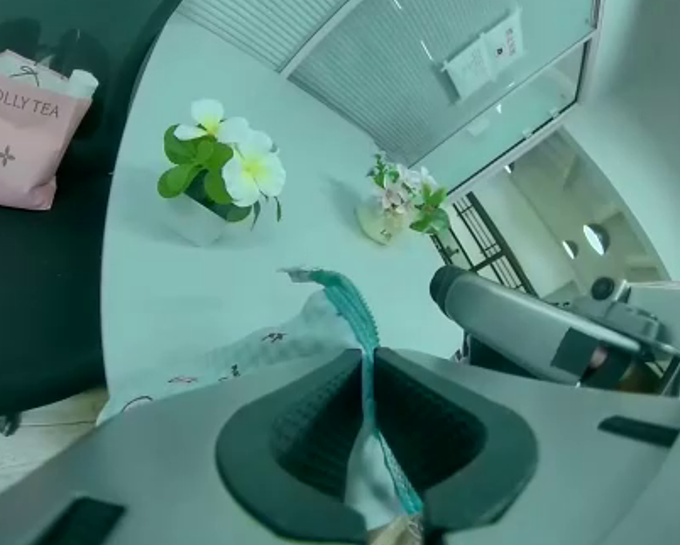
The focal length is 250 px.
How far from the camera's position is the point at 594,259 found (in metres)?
2.895

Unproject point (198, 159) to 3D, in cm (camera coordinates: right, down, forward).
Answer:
(-10.9, -8.1, 17.0)

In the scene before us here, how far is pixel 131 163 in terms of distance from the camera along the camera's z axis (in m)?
0.241

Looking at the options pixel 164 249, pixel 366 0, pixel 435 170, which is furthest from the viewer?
pixel 435 170

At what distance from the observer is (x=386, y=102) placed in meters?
1.008

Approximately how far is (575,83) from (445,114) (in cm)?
152.5

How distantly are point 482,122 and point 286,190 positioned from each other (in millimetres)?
1737

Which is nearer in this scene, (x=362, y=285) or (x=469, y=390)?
(x=469, y=390)

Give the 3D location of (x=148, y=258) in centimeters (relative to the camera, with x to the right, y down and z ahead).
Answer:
(-19.0, -0.8, 22.6)

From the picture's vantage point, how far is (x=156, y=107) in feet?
0.964

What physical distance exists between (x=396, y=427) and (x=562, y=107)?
2889 millimetres

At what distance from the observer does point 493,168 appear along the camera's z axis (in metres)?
2.022

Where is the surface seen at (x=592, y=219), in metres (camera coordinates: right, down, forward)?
(3.744, -0.641, 2.724)

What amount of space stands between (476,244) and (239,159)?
318.9cm

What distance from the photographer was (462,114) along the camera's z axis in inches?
48.32

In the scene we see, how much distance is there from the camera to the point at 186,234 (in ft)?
0.839

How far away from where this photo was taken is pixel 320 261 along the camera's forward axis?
42.4 centimetres

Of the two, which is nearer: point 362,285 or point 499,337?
point 499,337

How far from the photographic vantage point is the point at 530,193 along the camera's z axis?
334.6 cm

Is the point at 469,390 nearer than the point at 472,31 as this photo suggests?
Yes

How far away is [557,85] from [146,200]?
2524mm

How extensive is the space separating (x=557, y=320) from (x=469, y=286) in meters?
0.043

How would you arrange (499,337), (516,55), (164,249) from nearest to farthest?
(499,337), (164,249), (516,55)
